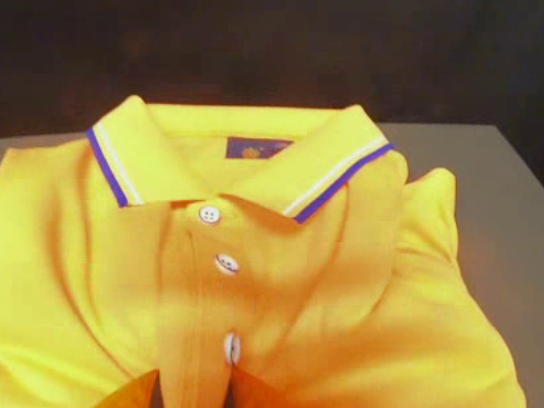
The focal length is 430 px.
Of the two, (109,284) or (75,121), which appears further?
(75,121)

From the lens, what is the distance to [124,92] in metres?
0.61

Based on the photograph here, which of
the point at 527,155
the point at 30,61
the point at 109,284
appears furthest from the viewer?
the point at 527,155

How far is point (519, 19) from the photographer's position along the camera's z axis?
596mm

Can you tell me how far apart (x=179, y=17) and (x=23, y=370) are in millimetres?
549

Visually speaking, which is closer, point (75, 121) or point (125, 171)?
point (125, 171)

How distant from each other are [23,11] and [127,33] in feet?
0.54

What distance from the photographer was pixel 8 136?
2.061 feet

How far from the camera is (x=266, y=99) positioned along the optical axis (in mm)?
667

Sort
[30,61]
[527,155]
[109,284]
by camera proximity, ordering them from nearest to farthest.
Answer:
1. [109,284]
2. [30,61]
3. [527,155]

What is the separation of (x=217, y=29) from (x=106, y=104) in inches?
8.89

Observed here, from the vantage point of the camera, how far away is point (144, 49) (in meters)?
0.56

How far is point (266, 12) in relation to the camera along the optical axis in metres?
0.55

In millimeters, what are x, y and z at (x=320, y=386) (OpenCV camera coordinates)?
(21, 79, 148)

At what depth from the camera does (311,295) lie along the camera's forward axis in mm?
182

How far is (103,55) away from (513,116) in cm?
79.3

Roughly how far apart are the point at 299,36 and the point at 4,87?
1.560 ft

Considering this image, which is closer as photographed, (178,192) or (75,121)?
(178,192)

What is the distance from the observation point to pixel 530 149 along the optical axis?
85.4cm

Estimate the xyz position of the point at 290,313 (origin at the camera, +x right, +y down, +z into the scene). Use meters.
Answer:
(0.009, 0.053, 0.173)

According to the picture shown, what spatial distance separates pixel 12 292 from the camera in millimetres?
158

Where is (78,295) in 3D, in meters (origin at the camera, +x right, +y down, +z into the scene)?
(-0.082, 0.046, 0.166)

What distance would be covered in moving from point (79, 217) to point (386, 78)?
60.7 centimetres
